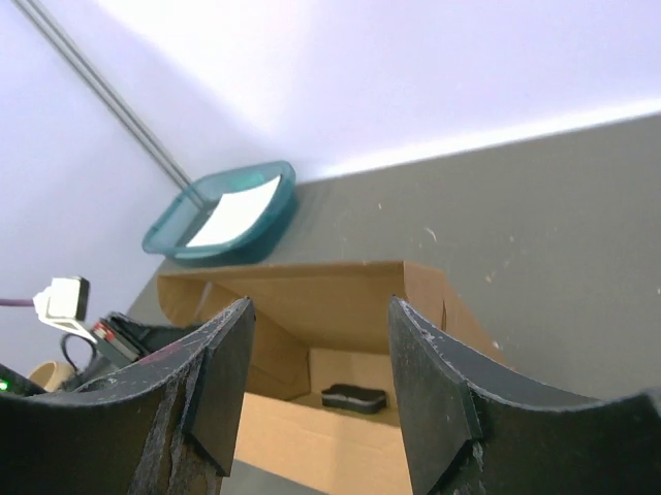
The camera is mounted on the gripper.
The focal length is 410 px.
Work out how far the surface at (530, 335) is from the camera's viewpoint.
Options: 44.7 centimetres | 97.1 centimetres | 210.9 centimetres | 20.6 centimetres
44.7 centimetres

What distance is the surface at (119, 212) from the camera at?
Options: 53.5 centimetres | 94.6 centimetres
94.6 centimetres

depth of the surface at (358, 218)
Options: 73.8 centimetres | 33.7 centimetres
73.8 centimetres

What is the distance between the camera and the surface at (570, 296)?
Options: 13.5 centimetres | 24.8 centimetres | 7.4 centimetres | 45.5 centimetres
45.5 centimetres

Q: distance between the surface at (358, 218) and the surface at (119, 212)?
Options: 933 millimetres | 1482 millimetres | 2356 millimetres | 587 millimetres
587 millimetres

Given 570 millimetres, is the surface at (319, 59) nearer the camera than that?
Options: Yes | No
No

